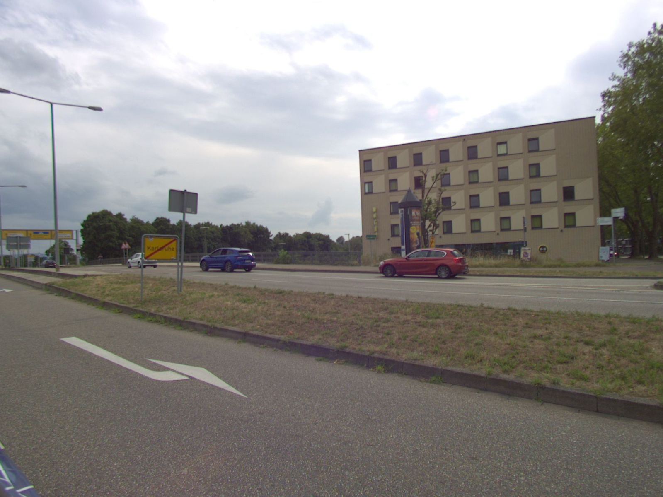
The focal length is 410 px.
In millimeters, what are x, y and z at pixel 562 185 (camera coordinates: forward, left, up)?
(44698, -24527, 6476)

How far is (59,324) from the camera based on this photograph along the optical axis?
8708 mm

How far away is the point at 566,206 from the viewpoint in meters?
44.5

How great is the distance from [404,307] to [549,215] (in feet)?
143

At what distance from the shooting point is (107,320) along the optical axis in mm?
9259

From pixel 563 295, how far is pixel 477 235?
3815 cm

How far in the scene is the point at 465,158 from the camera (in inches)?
1903

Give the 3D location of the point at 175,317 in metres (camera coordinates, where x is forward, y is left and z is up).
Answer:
(8.64, 3.29, -1.41)

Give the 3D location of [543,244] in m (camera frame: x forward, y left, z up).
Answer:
(45.28, -22.81, 0.40)

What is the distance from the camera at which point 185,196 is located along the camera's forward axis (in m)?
11.4

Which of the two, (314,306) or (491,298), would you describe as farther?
(491,298)

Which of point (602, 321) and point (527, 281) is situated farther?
point (527, 281)

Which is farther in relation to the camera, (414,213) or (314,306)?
(414,213)

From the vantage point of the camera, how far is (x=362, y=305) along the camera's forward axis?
27.3 feet

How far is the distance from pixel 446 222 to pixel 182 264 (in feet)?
137

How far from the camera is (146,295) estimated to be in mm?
11445

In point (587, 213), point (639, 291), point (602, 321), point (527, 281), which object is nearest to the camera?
point (602, 321)

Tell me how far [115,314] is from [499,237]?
44.1 metres

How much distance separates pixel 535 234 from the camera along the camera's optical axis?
149 ft

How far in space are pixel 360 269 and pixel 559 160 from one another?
97.3ft

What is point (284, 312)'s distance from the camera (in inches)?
331

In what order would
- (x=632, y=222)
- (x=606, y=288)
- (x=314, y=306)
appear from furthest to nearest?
(x=632, y=222) > (x=606, y=288) > (x=314, y=306)

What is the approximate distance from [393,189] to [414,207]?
23379mm
